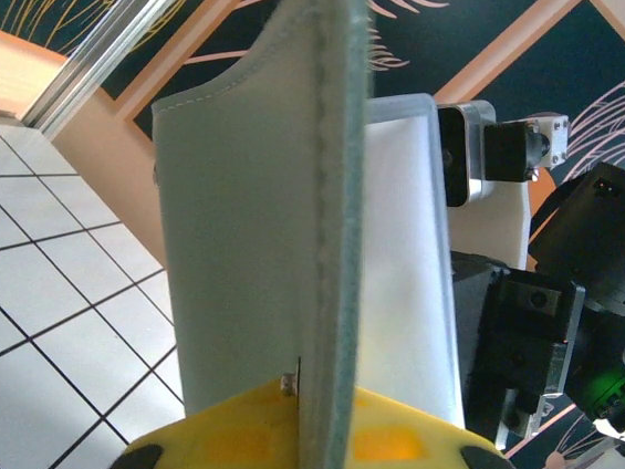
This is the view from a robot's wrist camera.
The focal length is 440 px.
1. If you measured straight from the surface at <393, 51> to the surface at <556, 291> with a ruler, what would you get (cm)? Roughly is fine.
58cm
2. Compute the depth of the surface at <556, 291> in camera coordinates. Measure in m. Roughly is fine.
0.16m
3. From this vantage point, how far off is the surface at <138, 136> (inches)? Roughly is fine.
28in
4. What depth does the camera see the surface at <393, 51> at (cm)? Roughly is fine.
66cm
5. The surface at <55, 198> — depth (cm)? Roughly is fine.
58cm
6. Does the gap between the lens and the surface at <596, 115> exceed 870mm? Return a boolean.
False
